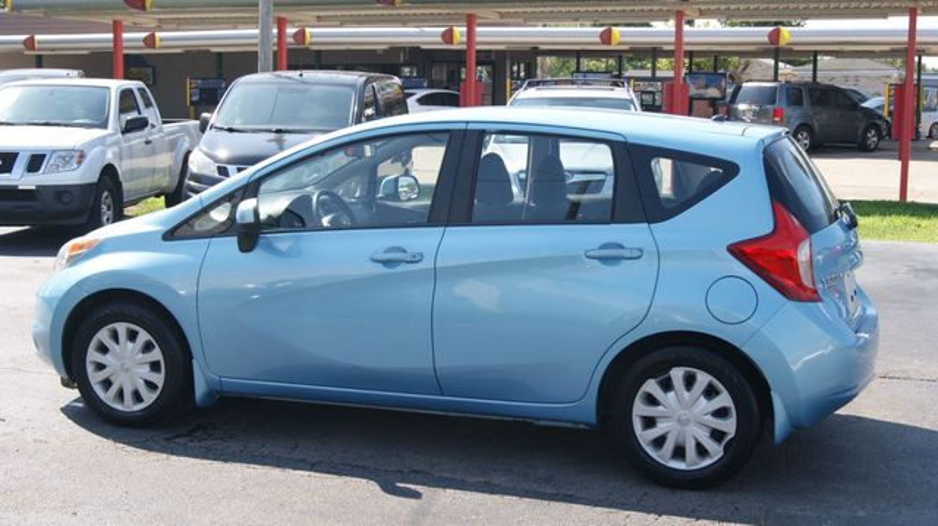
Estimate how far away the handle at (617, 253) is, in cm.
514.3
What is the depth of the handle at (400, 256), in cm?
545.2
